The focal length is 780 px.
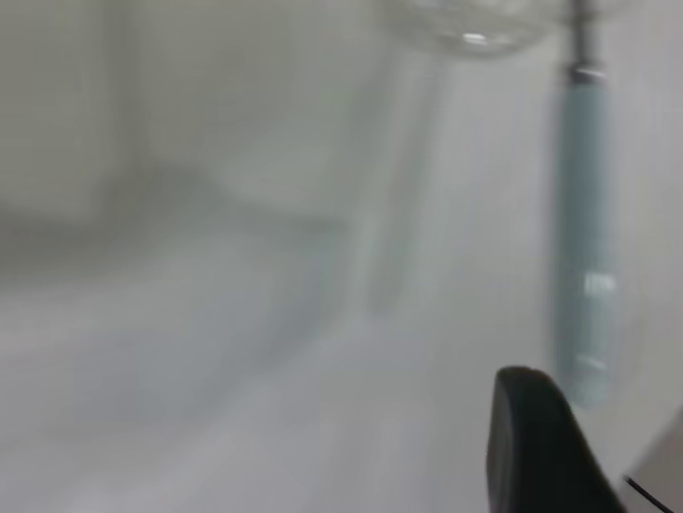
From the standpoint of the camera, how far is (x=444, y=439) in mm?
238

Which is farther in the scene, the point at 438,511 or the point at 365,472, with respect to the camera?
the point at 438,511

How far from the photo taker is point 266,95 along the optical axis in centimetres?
13.7

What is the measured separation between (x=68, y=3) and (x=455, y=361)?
152 mm

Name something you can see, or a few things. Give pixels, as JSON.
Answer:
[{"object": "handle", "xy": [582, 250]}]

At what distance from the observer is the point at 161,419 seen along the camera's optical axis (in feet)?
0.48

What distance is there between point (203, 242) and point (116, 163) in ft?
0.08

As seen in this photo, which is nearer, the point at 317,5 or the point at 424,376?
the point at 317,5

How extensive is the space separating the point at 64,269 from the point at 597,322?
0.22m

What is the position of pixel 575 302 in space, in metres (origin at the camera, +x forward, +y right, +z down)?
(0.273, 0.081, 0.016)

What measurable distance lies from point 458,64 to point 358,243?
4.6cm

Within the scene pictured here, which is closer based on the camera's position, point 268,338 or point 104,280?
point 104,280

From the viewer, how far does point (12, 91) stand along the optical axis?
104 millimetres

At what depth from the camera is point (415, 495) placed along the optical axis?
0.777 feet

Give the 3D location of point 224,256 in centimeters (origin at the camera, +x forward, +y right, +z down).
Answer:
(14.4, -2.2, 0.0)

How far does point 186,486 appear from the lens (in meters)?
0.16

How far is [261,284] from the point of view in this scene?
6.07 inches

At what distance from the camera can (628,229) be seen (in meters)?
0.28
